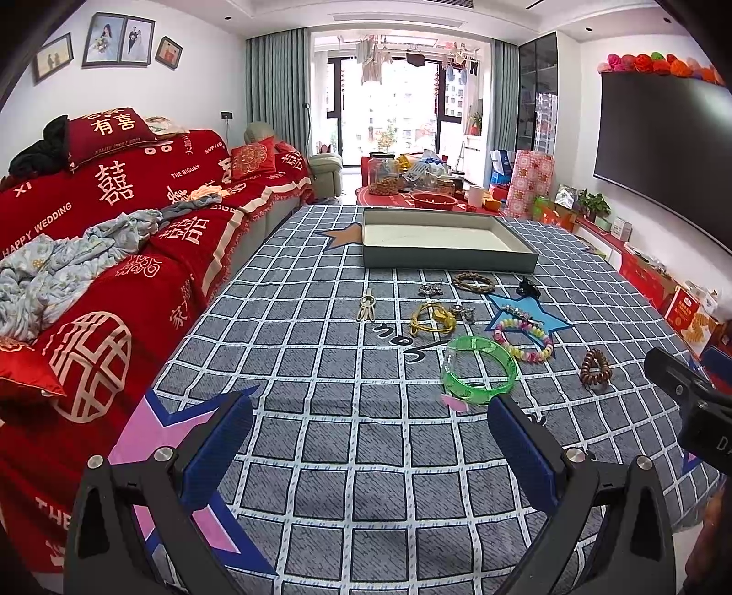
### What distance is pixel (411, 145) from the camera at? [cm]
About 415.3 cm.

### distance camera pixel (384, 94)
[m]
About 3.575 m.

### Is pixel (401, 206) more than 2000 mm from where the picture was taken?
No.

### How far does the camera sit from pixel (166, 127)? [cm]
About 113.5 cm.

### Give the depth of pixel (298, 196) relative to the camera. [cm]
About 201.9 cm.

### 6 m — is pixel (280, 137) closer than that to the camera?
Yes.

